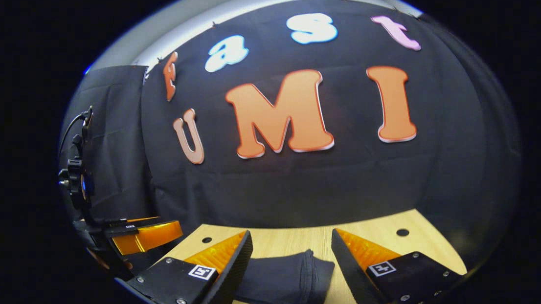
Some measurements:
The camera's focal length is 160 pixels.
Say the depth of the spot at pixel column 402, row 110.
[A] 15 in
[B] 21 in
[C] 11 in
[A] 15 in
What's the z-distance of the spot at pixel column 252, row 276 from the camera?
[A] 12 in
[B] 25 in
[A] 12 in
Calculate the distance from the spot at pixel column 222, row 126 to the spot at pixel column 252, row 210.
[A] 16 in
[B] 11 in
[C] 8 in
[A] 16 in
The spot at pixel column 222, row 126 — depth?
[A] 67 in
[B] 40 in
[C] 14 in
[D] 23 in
[D] 23 in
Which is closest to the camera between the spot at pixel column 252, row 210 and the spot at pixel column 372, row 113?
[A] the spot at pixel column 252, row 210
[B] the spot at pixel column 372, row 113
[B] the spot at pixel column 372, row 113
